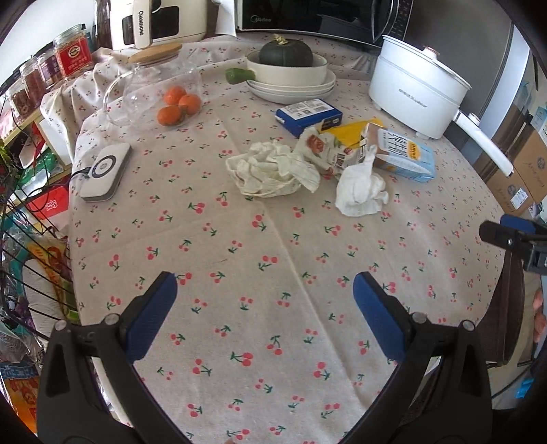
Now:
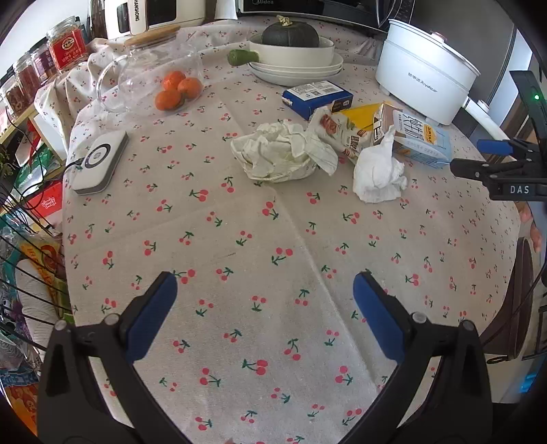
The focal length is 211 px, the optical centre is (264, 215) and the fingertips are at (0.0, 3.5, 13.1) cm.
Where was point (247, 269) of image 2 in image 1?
[237, 274]
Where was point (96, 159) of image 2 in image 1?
[102, 170]
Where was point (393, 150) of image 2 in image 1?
[376, 167]
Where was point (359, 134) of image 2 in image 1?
[345, 152]
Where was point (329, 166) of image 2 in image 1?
[312, 185]
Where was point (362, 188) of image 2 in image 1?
[343, 203]
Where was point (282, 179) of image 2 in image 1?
[270, 195]
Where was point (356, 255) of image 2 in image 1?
[335, 264]
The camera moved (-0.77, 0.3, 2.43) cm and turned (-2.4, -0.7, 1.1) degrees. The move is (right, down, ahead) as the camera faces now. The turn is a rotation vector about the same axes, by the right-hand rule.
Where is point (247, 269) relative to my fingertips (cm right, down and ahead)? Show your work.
In image 1: (237, 274)
Lens distortion: small
With the camera's turn undone = (237, 274) rotated by (2.4, 0.7, -1.1) degrees = (241, 265)
Parallax in x = 241 − 247 = -6 px, too small to triangulate
Depth by eye ≈ 15.5 cm
Right of the camera = (x − centre x) × depth / focal length = (247 − 264) × 15.5 / 211 = -1.2 cm
Down from the camera = (y − centre y) × depth / focal length = (269 − 215) × 15.5 / 211 = 4.0 cm
From the fingertips = (right, down, depth) − fingertips = (-1.2, 4.0, 15.5) − (0.0, 3.5, 13.1) = (-1.2, 0.5, 2.4) cm
Would closing now pinch that exact spot? no
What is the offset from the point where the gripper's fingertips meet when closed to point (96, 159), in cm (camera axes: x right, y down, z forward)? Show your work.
In image 1: (102, 170)
Lens distortion: too large to triangulate
Depth by eye ≈ 18.9 cm
Right of the camera ≈ -20.5 cm
Down from the camera ≈ -6.8 cm
From the fingertips = (right, down, depth) − fingertips = (-20.5, -6.8, 18.9) − (0.0, 3.5, 13.1) = (-20.5, -10.3, 5.8) cm
Would closing now pinch that exact spot? no
